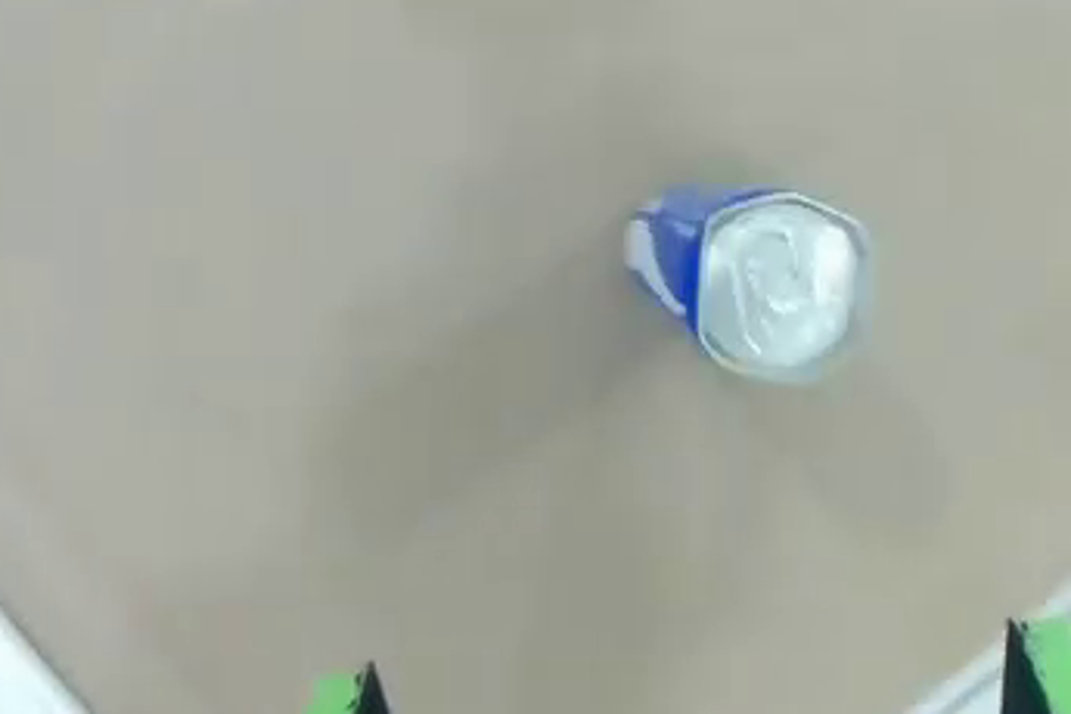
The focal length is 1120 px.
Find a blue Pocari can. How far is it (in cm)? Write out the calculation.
Position in the image: (762, 268)
Opposite edges: (742, 373), (748, 190)
Apparent span = sqrt((748 - 742)^2 + (373 - 190)^2) = 183 px
Real span: about 4.9 cm
Depth = focal length * real span / apparent span = 1120 * 4.9 / 183 = 30.0 cm
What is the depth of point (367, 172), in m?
0.40
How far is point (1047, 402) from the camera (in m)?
0.46
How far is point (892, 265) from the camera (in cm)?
44.1
